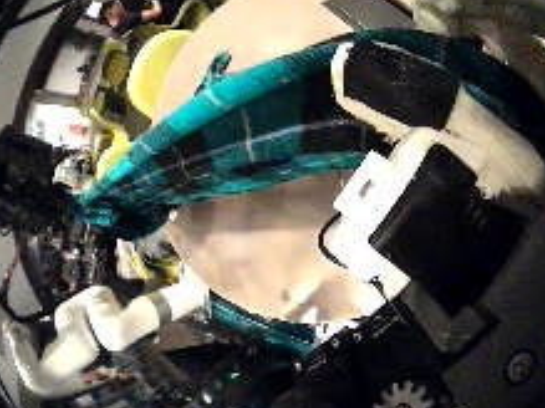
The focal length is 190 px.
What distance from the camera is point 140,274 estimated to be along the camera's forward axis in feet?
4.26

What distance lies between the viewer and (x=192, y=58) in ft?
1.53

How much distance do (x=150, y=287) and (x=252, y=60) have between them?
1644 mm

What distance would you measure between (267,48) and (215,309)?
2.304 feet

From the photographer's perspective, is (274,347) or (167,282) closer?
(274,347)

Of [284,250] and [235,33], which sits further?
[235,33]

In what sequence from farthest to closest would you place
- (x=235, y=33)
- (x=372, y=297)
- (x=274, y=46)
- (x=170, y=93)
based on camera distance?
(x=170, y=93) > (x=235, y=33) > (x=274, y=46) > (x=372, y=297)

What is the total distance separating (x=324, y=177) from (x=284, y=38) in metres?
0.32

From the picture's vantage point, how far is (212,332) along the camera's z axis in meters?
0.52

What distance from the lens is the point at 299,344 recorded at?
0.38m

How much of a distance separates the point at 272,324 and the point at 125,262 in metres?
1.48

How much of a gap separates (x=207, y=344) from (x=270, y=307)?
345 millimetres

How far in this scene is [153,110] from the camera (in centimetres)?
65.7

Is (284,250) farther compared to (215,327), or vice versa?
(215,327)

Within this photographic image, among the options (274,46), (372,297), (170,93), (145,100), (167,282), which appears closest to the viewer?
(372,297)

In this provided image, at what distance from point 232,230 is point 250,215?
0.06m

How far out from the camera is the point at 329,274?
0.29 m

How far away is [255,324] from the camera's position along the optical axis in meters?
0.45

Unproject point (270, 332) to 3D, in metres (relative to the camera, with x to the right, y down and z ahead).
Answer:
(-0.010, 0.327, 0.424)

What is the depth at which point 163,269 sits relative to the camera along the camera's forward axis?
1621 millimetres

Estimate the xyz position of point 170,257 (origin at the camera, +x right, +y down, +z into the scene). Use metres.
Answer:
(-0.936, 0.490, 1.578)

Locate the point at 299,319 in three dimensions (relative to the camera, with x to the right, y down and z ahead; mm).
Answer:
(49, 217, 317)

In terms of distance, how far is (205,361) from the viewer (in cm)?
39.1
